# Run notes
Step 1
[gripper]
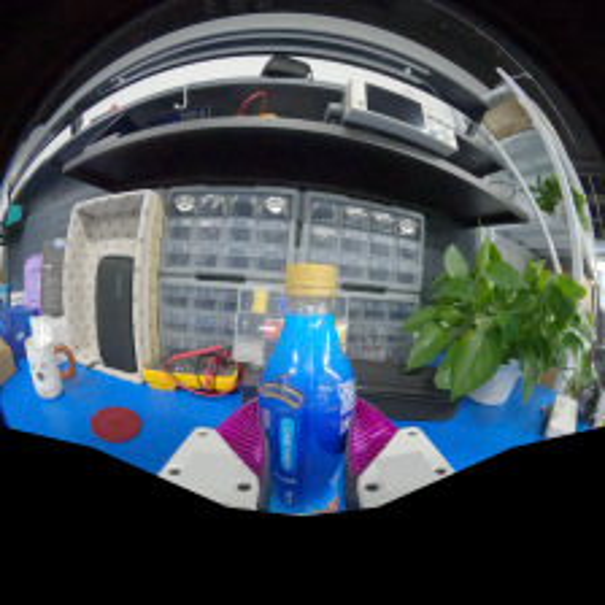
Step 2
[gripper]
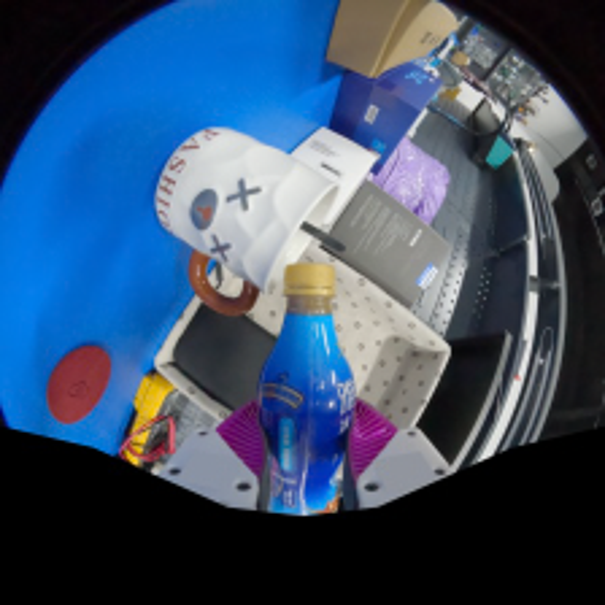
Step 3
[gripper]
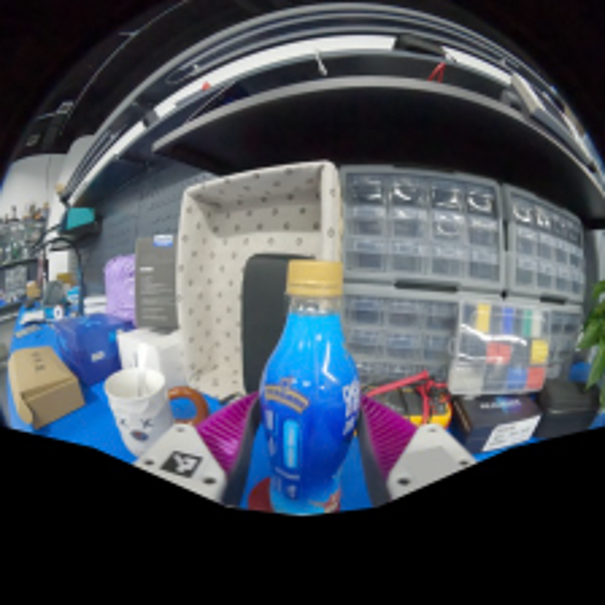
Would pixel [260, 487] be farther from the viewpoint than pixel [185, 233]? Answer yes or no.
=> no
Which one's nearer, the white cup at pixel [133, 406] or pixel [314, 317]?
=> pixel [314, 317]
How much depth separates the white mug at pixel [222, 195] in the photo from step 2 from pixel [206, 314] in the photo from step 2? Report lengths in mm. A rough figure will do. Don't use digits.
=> one hundred sixty-nine millimetres
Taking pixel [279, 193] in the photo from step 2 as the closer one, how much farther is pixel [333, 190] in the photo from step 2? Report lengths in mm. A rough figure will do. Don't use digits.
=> thirty-six millimetres
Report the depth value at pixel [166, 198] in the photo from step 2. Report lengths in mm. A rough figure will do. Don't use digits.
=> one hundred three millimetres
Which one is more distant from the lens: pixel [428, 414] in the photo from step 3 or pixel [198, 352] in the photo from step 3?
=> pixel [198, 352] in the photo from step 3
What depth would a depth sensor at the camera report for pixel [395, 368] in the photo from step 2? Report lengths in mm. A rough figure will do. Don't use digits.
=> three hundred sixty-three millimetres
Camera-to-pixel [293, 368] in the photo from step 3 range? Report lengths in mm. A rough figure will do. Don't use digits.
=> one hundred nine millimetres
